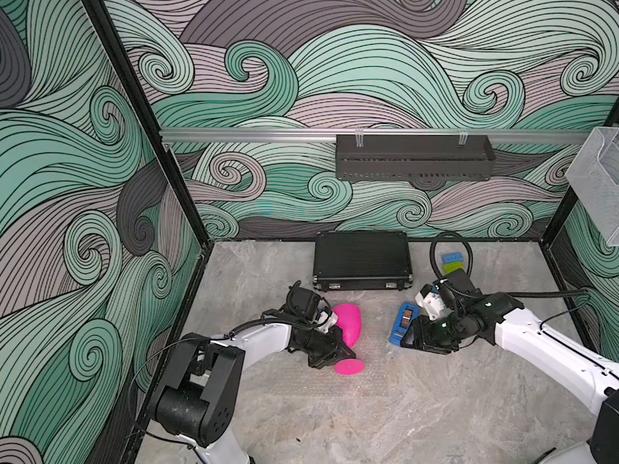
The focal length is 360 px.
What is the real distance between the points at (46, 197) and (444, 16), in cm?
87.0
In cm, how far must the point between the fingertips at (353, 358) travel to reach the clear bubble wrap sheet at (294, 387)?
16.4
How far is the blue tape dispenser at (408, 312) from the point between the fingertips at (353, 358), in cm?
21.0
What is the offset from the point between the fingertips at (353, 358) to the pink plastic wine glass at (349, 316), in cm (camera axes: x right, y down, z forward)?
-1.1, -9.7, 4.3
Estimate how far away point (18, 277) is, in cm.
59.9
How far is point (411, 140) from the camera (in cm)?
96.7
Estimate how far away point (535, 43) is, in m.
0.833
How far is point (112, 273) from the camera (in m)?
0.828
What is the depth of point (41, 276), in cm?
64.2
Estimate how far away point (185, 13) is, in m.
0.781
